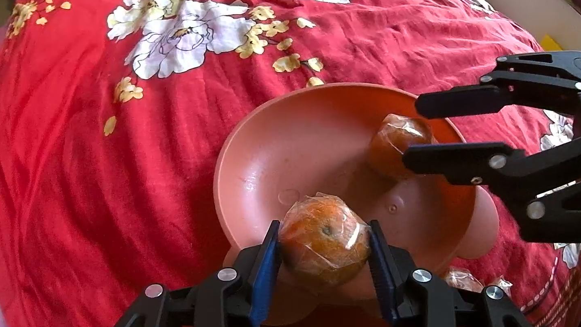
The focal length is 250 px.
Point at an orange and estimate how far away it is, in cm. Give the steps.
Location: (322, 238)
Endpoints: (289, 210), (355, 275)
Apparent size = √((355 − 289)² + (275 − 210)²) = 93 px
Real size ≈ 3.8 cm
Depth = focal length × real size / apparent size = 250 × 3.8 / 93 = 10.2 cm
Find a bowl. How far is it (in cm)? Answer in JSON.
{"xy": [304, 142], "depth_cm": 16.0}
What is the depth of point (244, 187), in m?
0.134
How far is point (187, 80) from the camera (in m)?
0.175
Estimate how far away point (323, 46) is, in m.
0.207
